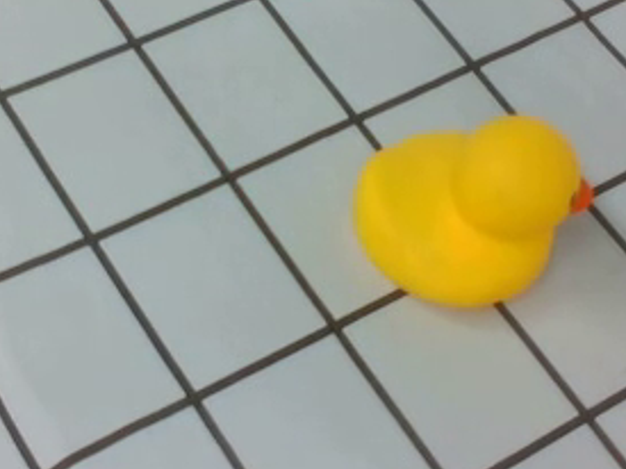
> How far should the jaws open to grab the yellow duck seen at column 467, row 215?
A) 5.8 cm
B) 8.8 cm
A
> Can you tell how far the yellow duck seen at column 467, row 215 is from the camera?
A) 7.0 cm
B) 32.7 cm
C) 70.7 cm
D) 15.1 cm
B
